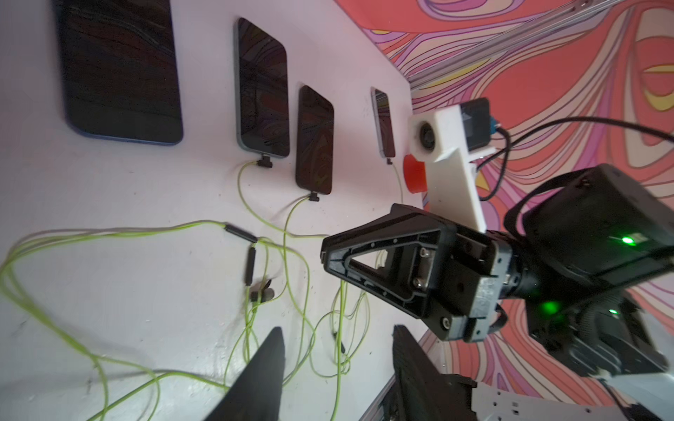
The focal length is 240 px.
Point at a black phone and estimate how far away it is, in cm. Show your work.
Location: (312, 165)
Endpoints: (313, 191), (317, 92)
Size in pixels = √((317 - 313)² + (191 - 92)²) = 99 px
Real size ≈ 15.0 cm
Distance from the camera = focal length · real size / size in pixels = 240 · 15.0 / 99 = 36.4 cm
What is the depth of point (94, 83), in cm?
17.1
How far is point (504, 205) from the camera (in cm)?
65.0
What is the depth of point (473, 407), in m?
0.40
